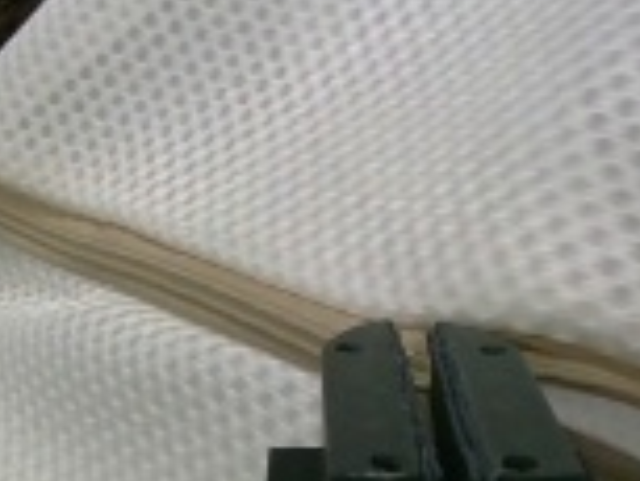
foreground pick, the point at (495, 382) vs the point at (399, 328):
the point at (495, 382)
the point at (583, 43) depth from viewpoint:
13.2 cm
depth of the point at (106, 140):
17.2 cm
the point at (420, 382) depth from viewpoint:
10.5 cm
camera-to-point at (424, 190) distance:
13.0 cm
